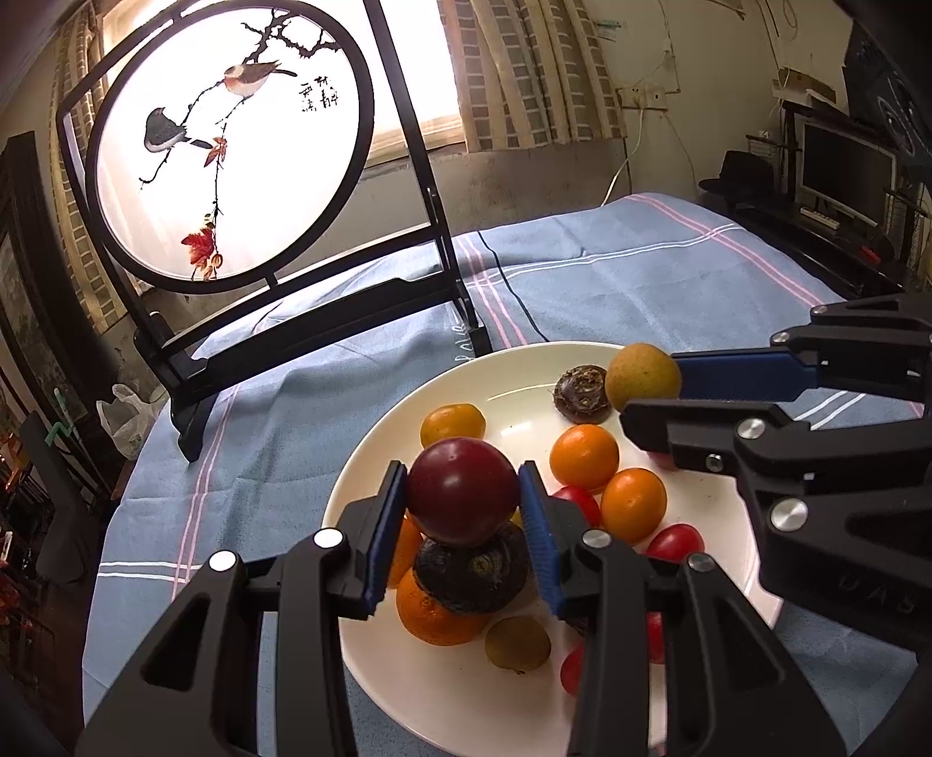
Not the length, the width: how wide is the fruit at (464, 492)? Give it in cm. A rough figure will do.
4
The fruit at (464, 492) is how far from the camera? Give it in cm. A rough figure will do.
10
